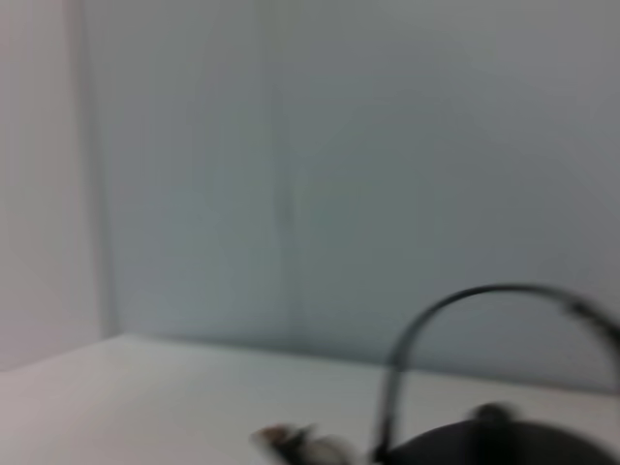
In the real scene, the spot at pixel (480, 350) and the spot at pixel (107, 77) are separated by 66.5 cm, point to point.
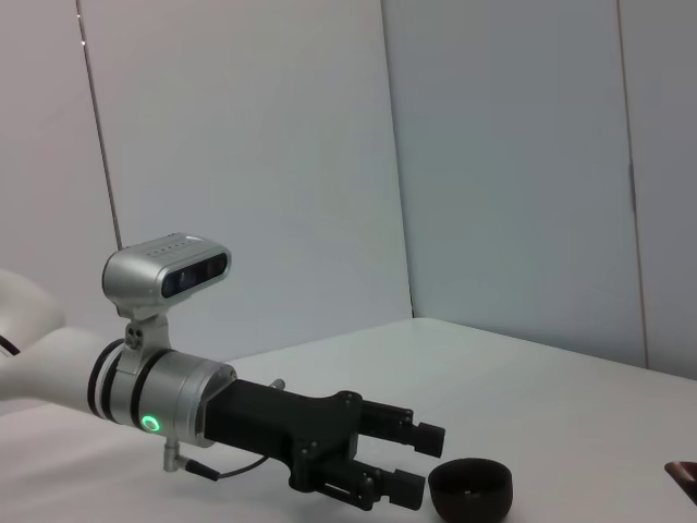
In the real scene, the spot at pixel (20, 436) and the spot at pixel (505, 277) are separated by 57.7 cm, point to point.
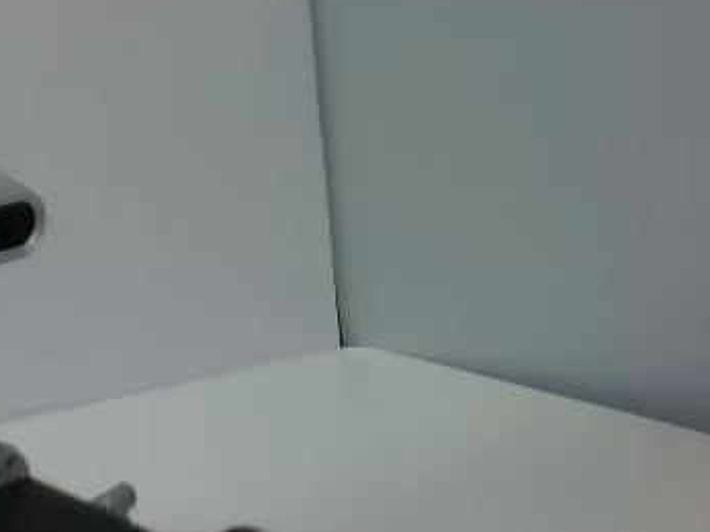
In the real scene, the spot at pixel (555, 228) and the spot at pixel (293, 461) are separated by 22.9 cm, point to point.
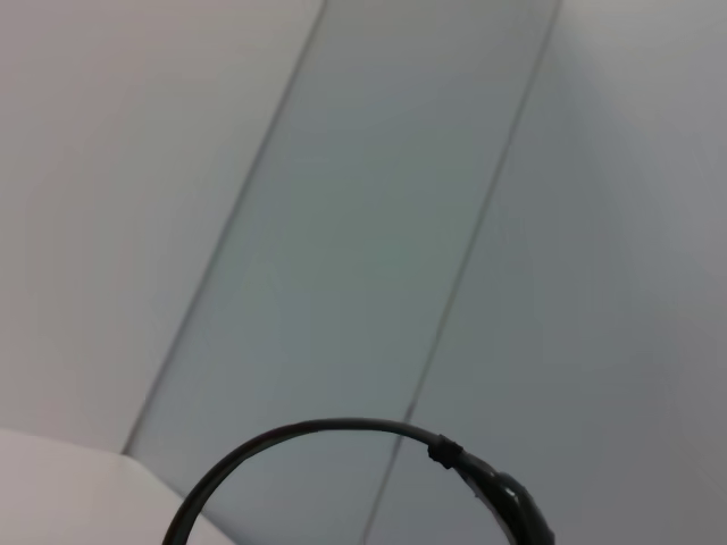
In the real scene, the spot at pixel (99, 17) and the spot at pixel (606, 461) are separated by 68.1 cm, point to point.
